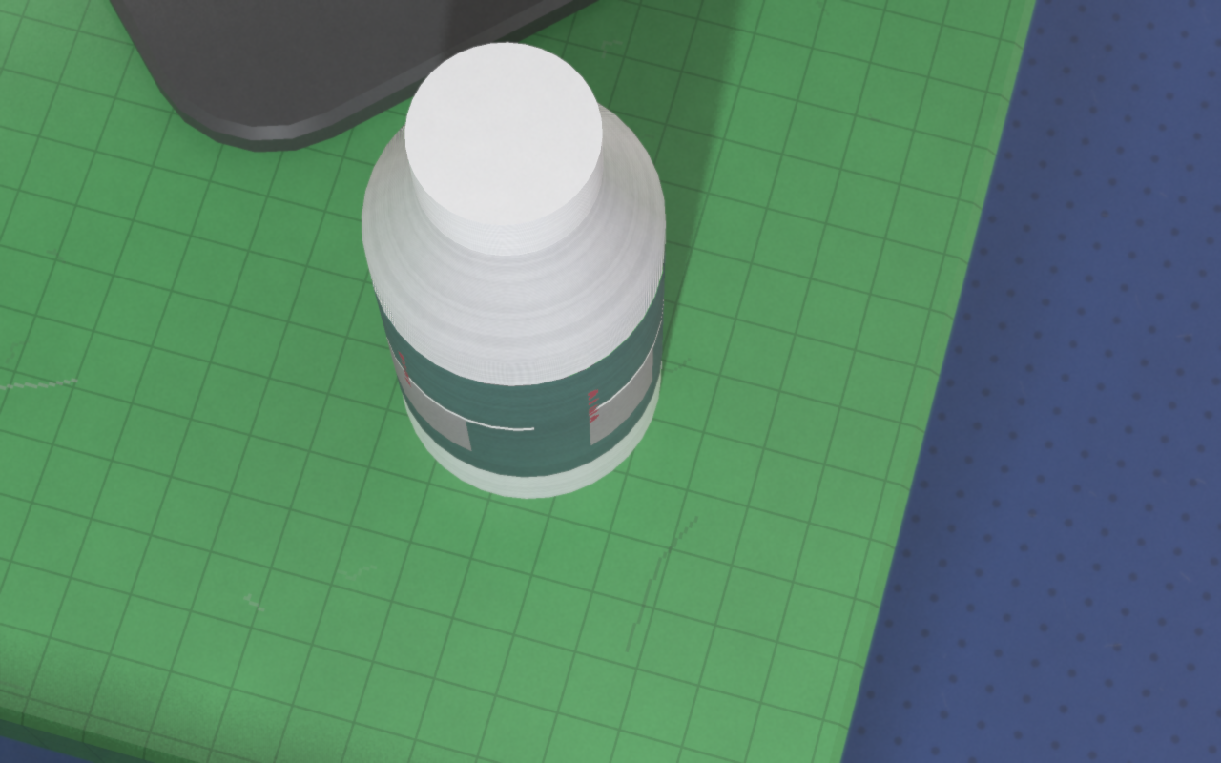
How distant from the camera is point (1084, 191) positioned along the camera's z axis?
1292 millimetres

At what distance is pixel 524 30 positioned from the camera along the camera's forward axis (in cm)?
54.1

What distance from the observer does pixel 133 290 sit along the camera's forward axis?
531 millimetres

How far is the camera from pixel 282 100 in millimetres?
532

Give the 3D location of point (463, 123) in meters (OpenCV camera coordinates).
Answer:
(-0.022, -0.039, 0.414)

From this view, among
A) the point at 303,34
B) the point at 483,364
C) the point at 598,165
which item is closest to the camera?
the point at 598,165

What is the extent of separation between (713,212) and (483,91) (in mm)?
126

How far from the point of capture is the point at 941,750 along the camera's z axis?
1211 millimetres

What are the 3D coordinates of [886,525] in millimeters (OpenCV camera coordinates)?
(52, 27, 515)

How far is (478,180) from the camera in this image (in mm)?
411

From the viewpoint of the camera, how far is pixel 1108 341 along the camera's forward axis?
1.269 meters

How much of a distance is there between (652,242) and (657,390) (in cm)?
7.7

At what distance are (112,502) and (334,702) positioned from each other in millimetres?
58

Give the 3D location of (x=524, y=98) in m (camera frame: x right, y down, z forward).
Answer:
(-0.013, -0.043, 0.415)

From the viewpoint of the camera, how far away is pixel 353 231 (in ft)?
1.754

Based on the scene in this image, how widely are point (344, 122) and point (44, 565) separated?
0.103 m

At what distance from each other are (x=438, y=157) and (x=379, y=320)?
12.0 centimetres

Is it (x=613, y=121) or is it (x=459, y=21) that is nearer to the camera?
(x=613, y=121)

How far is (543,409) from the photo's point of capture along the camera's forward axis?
465 millimetres

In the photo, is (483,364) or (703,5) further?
(703,5)

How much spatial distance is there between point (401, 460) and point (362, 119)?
0.070m

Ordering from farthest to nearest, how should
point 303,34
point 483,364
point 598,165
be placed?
point 303,34 > point 483,364 > point 598,165

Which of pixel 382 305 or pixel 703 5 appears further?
pixel 703 5
